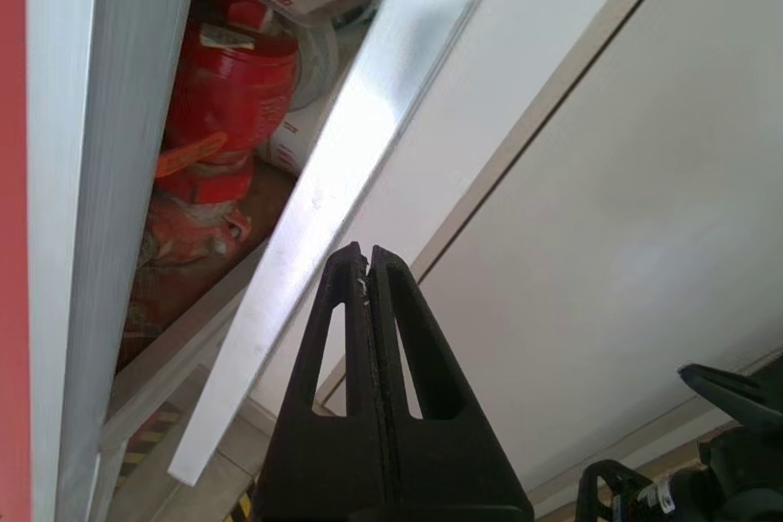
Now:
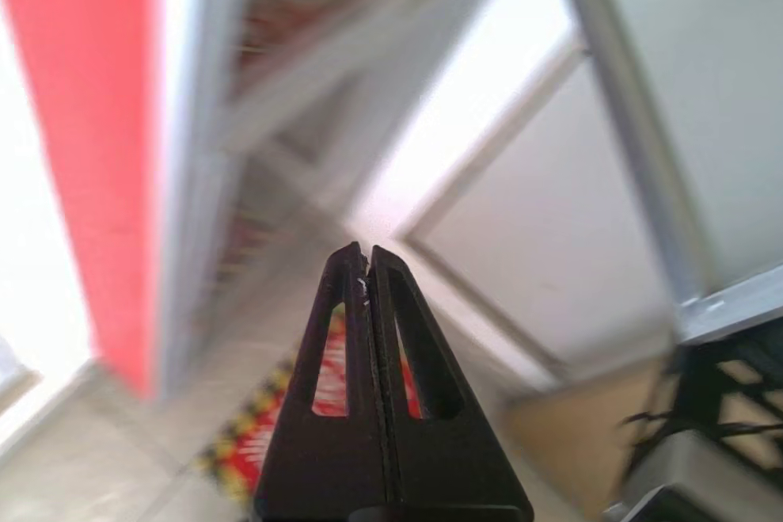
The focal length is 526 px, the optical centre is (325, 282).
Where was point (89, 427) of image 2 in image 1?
out of view
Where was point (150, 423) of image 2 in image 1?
out of view
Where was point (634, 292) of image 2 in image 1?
[534, 449]
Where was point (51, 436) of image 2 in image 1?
out of view
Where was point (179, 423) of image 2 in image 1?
out of view
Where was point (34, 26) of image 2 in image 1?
out of view
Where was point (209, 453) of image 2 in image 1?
out of view
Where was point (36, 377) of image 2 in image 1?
out of view
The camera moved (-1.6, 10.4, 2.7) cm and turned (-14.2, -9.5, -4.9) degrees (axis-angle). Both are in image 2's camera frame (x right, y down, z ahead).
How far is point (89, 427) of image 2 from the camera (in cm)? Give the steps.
In image 1: out of view, so can't triangulate
Depth by eye ≈ 114.0 cm
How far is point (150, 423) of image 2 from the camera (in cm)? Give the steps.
In image 1: out of view, so can't triangulate
Depth by eye ≈ 117.3 cm
